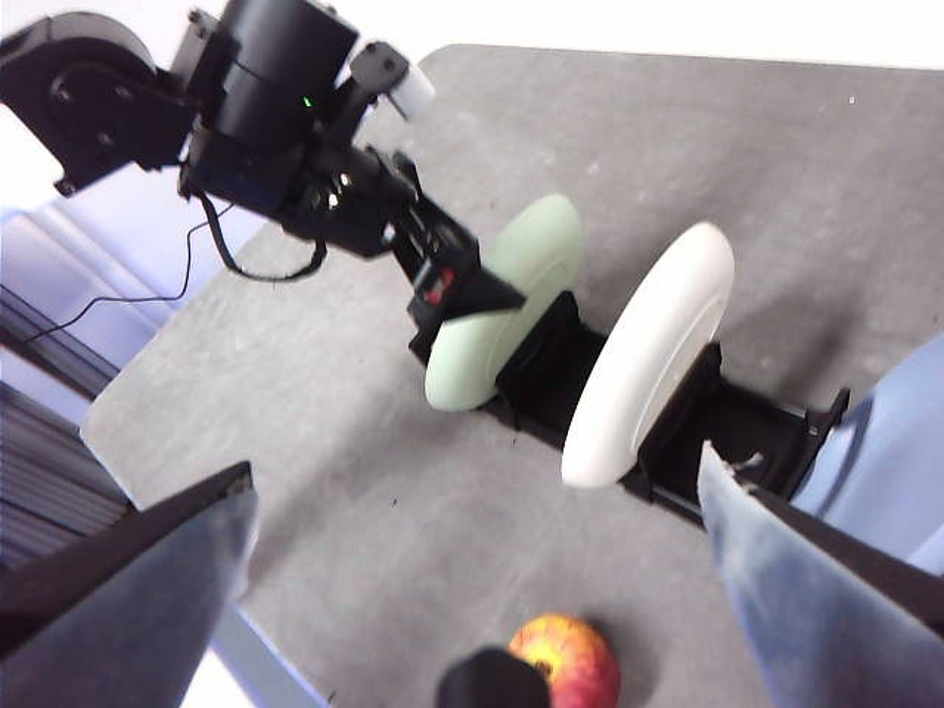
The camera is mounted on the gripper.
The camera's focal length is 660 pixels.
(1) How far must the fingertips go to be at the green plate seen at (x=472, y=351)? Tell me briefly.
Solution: The gap is 342 millimeters.
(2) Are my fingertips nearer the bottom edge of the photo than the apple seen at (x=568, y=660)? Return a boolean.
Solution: False.
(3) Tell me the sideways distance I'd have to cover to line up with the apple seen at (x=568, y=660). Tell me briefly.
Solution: Approximately 52 millimeters to the right.
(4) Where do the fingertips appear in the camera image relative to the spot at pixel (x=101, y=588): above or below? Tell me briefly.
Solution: In the camera image, the fingertips are above the spot at pixel (x=101, y=588).
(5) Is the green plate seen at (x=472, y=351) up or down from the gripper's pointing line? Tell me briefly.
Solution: It's down in the gripper's frame.
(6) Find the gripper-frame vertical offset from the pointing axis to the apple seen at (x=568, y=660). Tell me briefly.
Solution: Go 251 millimeters down.
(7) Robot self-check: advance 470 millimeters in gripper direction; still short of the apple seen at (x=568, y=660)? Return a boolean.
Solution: False
